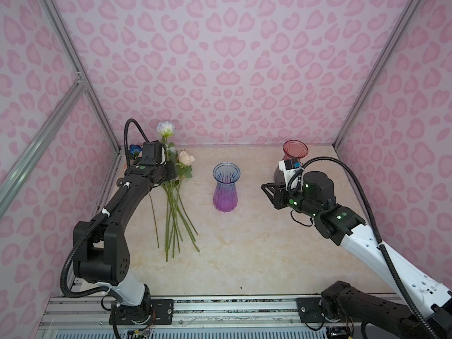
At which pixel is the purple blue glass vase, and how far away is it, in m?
(226, 175), 0.895 m
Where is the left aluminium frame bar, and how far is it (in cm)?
(15, 166), 64.2 cm
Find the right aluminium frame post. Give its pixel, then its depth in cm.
(380, 73), 92.4 cm
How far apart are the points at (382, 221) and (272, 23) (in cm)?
89.5
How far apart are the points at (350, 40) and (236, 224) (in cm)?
83.1
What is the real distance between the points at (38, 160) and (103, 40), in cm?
49.8
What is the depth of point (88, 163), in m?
1.03
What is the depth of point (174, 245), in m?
0.89
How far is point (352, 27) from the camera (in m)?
0.83
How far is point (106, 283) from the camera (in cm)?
46.9
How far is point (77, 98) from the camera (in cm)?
88.8
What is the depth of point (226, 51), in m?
0.91
